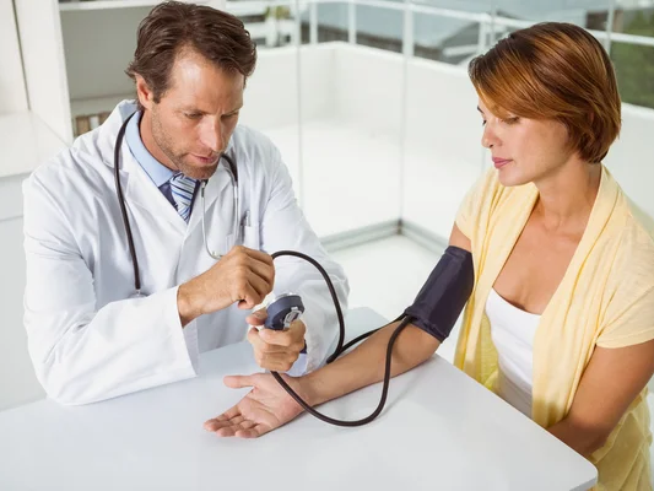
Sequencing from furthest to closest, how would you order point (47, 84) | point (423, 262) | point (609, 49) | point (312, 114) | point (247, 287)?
point (312, 114) > point (423, 262) > point (609, 49) > point (47, 84) > point (247, 287)

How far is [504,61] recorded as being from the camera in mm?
1215

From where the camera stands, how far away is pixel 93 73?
2.29m

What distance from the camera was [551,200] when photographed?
1332 mm

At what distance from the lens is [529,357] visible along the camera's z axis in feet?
4.44

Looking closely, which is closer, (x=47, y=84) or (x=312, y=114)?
(x=47, y=84)

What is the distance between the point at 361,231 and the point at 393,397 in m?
2.37

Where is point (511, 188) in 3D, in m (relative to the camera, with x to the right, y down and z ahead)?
(0.35, -0.11, 1.42)

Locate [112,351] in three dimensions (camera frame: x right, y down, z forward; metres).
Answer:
(-0.33, 0.16, 1.14)

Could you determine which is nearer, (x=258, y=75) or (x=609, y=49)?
(x=609, y=49)

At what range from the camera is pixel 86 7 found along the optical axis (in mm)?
1912

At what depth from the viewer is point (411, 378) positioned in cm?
121

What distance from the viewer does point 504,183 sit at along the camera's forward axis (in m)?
1.28

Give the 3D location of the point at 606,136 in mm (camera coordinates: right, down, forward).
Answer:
(467, -181, 1236)

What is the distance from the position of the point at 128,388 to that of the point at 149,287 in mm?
308

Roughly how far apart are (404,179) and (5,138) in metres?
2.26

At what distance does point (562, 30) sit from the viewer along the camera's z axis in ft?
3.90

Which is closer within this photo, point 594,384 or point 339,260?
point 594,384

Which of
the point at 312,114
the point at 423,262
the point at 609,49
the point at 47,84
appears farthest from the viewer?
the point at 312,114

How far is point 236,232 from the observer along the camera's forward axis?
1499 millimetres

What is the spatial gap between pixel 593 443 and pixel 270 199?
0.77 metres

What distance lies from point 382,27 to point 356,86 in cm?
38

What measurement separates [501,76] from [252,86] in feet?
9.06
